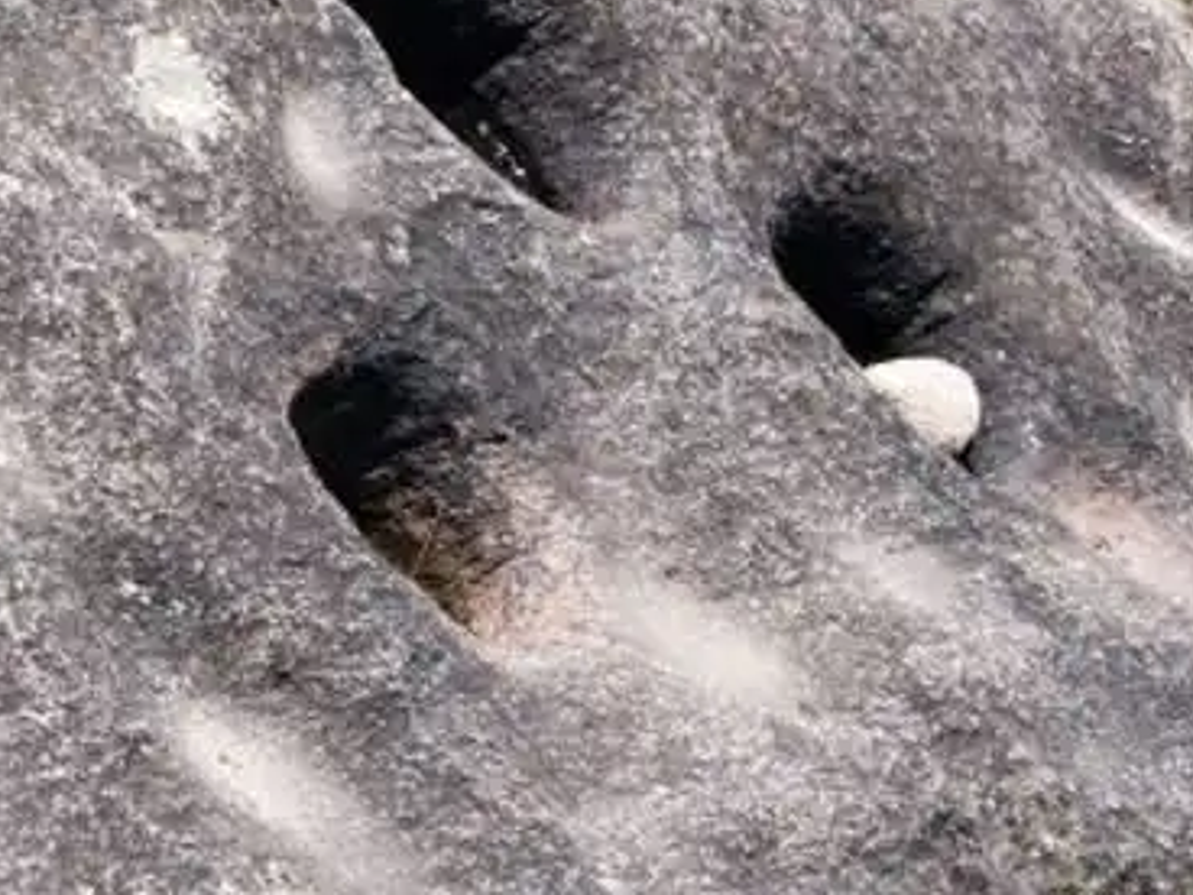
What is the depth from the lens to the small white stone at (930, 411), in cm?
425.0
